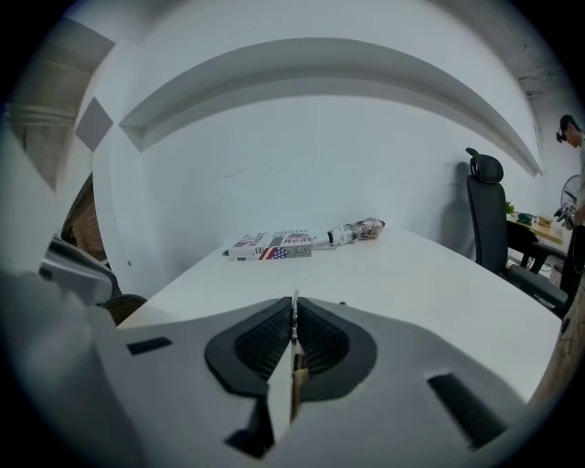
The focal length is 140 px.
(1) depth of the surface at (260, 230)
a: 0.560m
b: 0.393m
c: 0.275m
Solution: a
(2) depth of the surface at (223, 117)
a: 0.442m
b: 0.843m
c: 0.232m
Solution: a
(3) depth of the surface at (218, 273)
a: 0.559m
b: 0.340m
Solution: b
